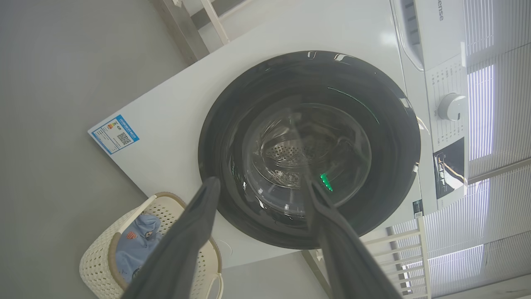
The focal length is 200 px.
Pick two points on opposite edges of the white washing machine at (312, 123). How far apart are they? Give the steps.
True size ≈ 80.7 cm
Edges: (132, 180), (466, 76)
Size in the image = sqrt((466 - 132)^2 + (180 - 76)^2) = 350 px
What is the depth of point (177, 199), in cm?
51.5
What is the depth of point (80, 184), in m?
0.44
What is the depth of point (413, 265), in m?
2.04
